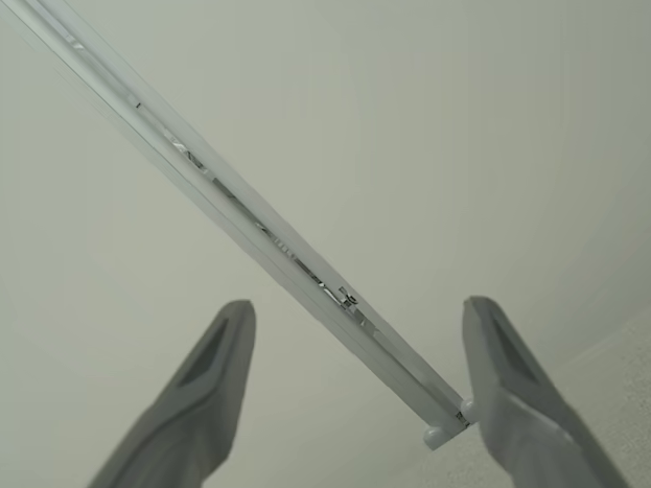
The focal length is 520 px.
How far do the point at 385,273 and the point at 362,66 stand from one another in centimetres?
26.8

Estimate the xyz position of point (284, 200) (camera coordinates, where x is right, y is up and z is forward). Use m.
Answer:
(-0.056, 0.060, 0.705)

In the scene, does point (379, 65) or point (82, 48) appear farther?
point (82, 48)

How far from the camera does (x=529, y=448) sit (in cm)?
7.5

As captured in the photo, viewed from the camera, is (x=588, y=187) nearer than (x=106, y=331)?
Yes

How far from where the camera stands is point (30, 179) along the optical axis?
76.8 cm

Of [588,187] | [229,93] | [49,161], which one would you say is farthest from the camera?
[49,161]

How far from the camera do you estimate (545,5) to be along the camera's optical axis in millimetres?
563

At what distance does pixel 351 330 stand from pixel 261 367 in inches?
6.03

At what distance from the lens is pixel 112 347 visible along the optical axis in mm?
832

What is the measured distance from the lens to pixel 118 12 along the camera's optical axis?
66.8cm

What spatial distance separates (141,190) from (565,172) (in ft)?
1.840

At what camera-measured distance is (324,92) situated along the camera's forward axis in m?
0.648

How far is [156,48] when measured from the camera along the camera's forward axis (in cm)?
67.6

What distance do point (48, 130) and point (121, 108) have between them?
127mm

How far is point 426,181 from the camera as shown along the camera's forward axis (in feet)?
2.140

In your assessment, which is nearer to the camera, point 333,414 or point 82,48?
point 82,48

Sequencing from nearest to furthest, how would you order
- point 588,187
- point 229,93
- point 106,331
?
point 588,187 → point 229,93 → point 106,331

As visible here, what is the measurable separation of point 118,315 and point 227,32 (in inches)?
17.71

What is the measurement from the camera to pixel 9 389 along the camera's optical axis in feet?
2.979

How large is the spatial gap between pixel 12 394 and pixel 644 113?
105.7cm

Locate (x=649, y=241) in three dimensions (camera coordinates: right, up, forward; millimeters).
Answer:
(398, 3, 609)

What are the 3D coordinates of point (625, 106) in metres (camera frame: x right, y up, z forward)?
(0.341, 0.158, 0.572)
